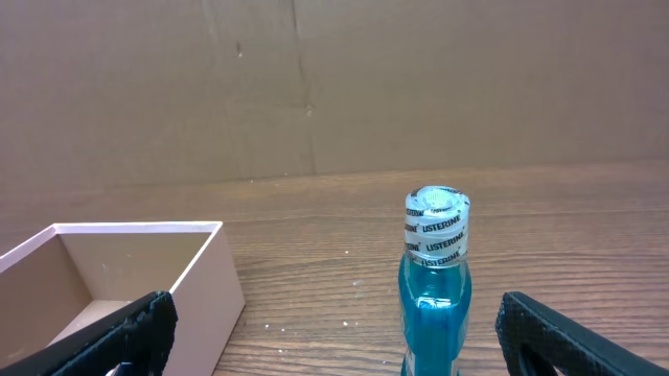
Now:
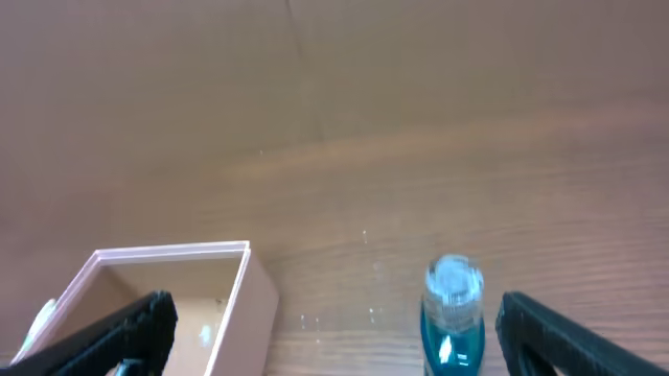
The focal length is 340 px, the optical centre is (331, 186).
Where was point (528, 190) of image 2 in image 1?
[518, 226]
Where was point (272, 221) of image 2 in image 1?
[250, 238]
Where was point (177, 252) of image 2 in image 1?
[142, 231]
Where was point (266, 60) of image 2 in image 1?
[270, 88]
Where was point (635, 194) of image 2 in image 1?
[626, 235]
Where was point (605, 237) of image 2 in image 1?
[600, 269]
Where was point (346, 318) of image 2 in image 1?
[316, 329]
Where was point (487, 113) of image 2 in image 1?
[477, 163]
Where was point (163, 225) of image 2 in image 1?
hidden
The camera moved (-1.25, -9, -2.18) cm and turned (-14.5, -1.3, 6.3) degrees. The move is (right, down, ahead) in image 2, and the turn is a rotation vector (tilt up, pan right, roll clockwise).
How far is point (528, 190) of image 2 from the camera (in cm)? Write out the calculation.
Match in image 1: (518, 226)
Lens distortion: small
Corrected for the turn = (518, 226) rotated by (14.5, 1.3, -6.3) degrees = (529, 118)
Parallax in y = 118 - 190 = -72 px
Pixels from centre = 118 - 186 = -68 px
Depth = (focal length * move down - pixels from centre * move ahead) / parallax = (340 * (-9) - (-68) * (-2.18)) / (-72) = (-3060 - 148.24) / (-72) = -3208.24 / (-72) = 44.6 cm
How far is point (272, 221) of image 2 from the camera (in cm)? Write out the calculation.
Match in image 1: (250, 238)
Lens distortion: small
Corrected for the turn = (250, 238) rotated by (14.5, 1.3, -6.3) degrees = (260, 160)
Parallax in y = 160 - 221 = -61 px
Pixels from centre = 160 - 186 = -26 px
Depth = (focal length * move down - pixels from centre * move ahead) / parallax = (340 * (-9) - (-26) * (-2.18)) / (-61) = (-3060 - 56.68) / (-61) = -3116.68 / (-61) = 51.1 cm
